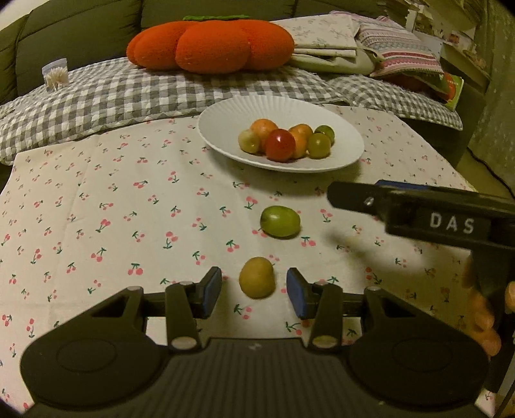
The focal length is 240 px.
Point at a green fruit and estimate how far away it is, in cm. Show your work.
Pixel: (280, 222)
Endpoints: (259, 222), (300, 222)
Size in the image = 300 - 259 = 41 px
Real size: about 3.5 cm
Depth = focal length * real size / size in the image = 240 * 3.5 / 41 = 20.5 cm
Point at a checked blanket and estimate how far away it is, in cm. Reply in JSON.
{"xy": [129, 90], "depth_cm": 32.8}
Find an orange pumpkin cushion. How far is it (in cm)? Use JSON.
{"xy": [209, 45], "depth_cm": 31.5}
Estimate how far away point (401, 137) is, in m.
0.39
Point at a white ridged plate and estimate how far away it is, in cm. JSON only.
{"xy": [225, 116], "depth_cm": 31.2}
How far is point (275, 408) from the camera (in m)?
0.04
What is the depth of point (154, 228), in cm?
20.8
